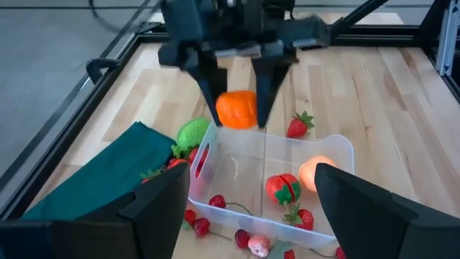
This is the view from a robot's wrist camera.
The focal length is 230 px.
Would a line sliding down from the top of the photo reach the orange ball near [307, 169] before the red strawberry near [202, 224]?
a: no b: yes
b: yes
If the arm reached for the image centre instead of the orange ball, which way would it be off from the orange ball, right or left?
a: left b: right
a: left
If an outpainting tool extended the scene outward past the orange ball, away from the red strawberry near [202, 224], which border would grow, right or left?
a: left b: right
b: right
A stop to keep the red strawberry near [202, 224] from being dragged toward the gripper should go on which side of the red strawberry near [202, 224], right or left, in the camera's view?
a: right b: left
a: right
